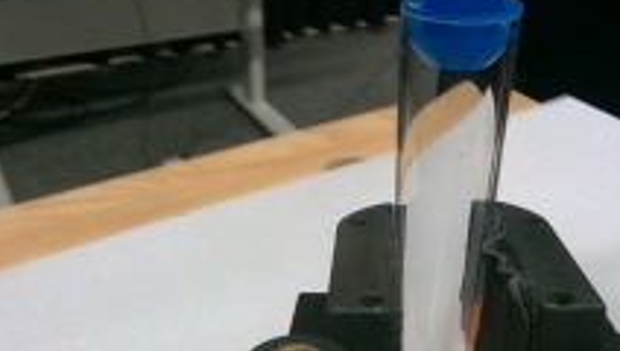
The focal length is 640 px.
At what distance from the camera does point [162, 288] appear? Give it in m.
0.4 m
Measured from the camera, is point [10, 71] farther than point [258, 220]?
yes
Tell me by how much point [156, 57] is farther from the camera than point [238, 144]. Give it in m.
0.5 m
From the camera, how far is point [349, 1]? Give it in m.
2.6 m
Say whether point [314, 349] is located less than 0.2 m from the camera that shot this.
yes
